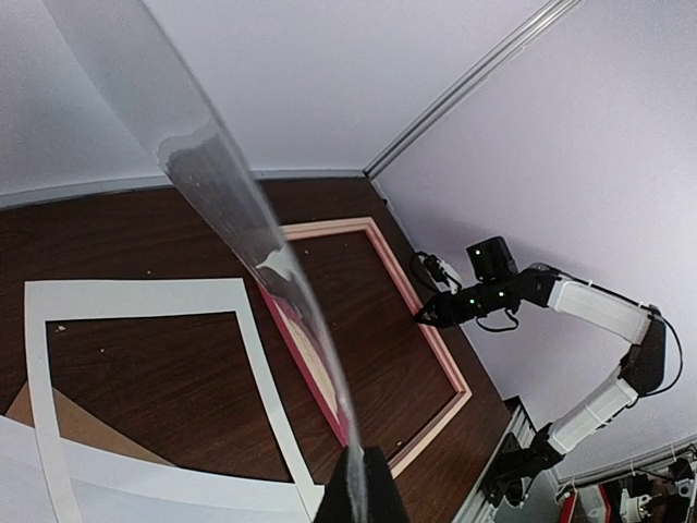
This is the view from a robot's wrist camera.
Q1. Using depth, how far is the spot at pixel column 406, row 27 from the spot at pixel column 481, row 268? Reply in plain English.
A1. The distance of the spot at pixel column 406, row 27 from the spot at pixel column 481, row 268 is about 432 millimetres.

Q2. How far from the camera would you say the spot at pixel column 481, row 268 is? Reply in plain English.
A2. Measured from the camera, the spot at pixel column 481, row 268 is 615 millimetres away.

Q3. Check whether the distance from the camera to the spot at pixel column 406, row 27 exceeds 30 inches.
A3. No.

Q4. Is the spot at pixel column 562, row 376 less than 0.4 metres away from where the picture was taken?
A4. No.

